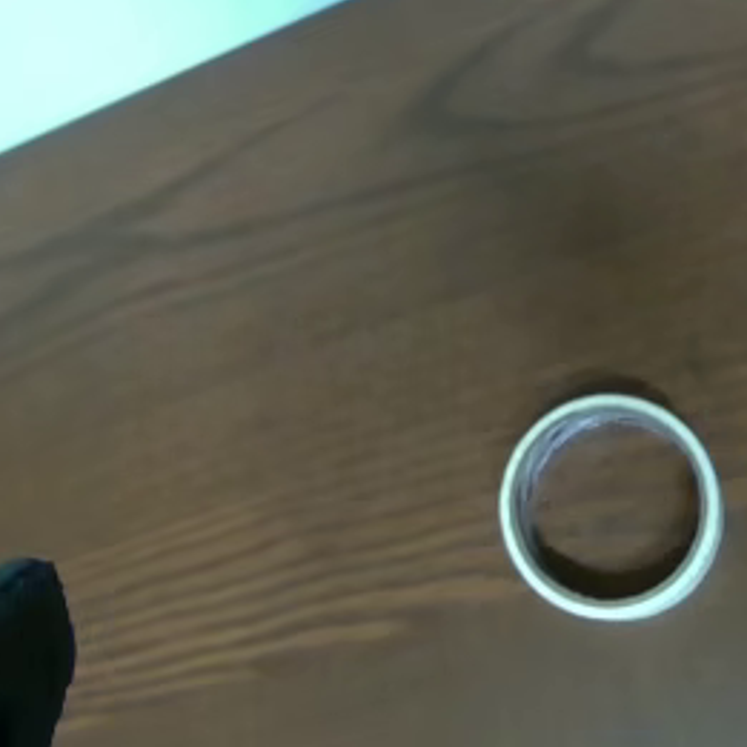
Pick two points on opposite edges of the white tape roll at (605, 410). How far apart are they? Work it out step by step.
True size ~ 9.1 cm
Edges: (499, 508), (722, 508)
Size in the image = 722 - 499 = 223 px
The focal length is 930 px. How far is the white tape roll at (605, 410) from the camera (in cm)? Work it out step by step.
Depth = focal length * true size / size in the image = 930 * 9.1 / 223 = 38.0 cm
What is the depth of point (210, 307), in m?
0.505
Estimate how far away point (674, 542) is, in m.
0.390
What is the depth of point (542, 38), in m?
0.503
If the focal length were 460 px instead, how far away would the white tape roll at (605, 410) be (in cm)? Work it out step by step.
Depth = focal length * true size / size in the image = 460 * 9.1 / 223 = 18.8 cm
